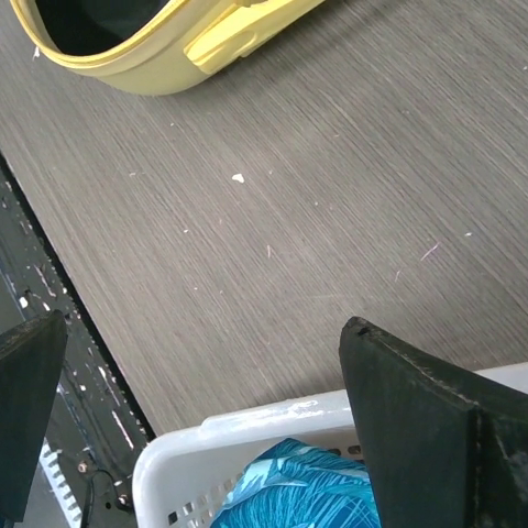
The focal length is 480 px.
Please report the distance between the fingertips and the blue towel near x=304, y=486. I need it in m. 0.144 meters
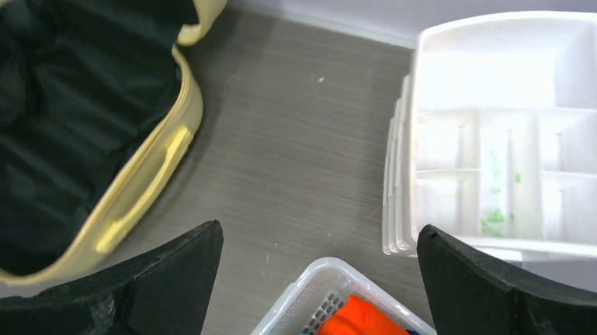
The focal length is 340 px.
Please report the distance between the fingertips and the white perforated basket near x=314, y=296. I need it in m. 0.351 meters
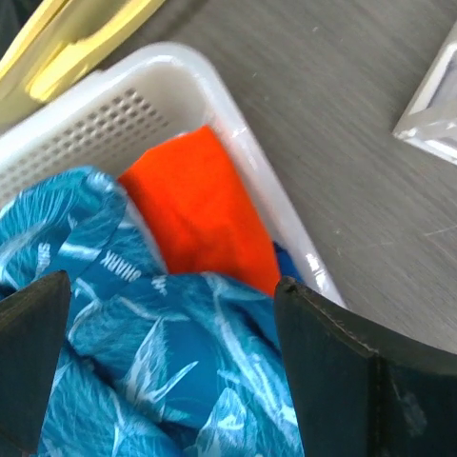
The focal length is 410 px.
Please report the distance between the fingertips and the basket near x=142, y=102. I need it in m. 0.178 meters
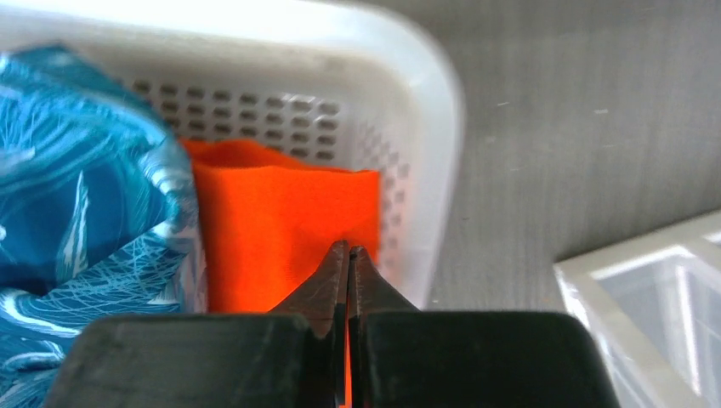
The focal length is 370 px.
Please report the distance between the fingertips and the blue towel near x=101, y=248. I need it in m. 0.091 meters
